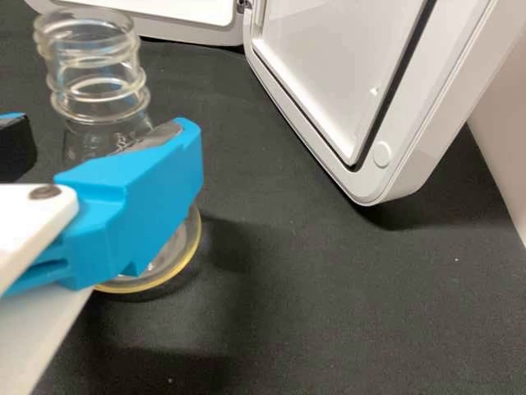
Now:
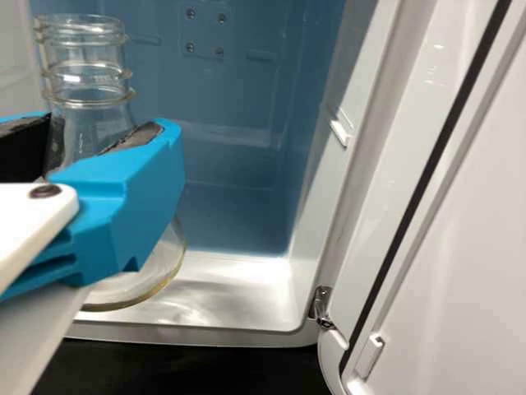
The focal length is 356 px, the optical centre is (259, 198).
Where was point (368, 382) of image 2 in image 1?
[263, 31]
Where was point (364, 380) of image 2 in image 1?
[261, 30]
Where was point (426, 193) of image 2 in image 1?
out of view
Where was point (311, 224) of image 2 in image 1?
out of view
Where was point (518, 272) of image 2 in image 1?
out of view
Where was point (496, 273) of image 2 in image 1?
out of view
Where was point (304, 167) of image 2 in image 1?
out of view
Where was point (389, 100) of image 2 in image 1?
out of view
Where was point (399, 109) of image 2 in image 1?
out of view
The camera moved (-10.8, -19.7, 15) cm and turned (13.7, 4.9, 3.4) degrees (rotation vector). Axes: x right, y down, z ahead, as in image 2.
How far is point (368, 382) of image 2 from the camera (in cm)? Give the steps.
In image 1: (263, 31)
Lens distortion: small
Corrected for the turn = (263, 31) rotated by (-13.7, -4.9, -3.4) degrees = (226, 127)
Disparity in y = 127 - 382 = -255 px
Pixels from centre = 127 - 198 = -71 px
Depth = (focal length * move down - pixels from centre * move ahead) / disparity = (356 * (-19.7) - (-71) * 15) / (-255) = (-7013.2 - (-1065)) / (-255) = -5948.2 / (-255) = 23.3 cm
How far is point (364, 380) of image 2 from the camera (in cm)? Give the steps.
In image 1: (261, 30)
Lens distortion: small
Corrected for the turn = (261, 30) rotated by (-13.7, -4.9, -3.4) degrees = (225, 126)
Disparity in y = 126 - 380 = -254 px
Pixels from centre = 126 - 198 = -72 px
Depth = (focal length * move down - pixels from centre * move ahead) / disparity = (356 * (-19.7) - (-72) * 15) / (-254) = (-7013.2 - (-1080)) / (-254) = -5933.2 / (-254) = 23.4 cm
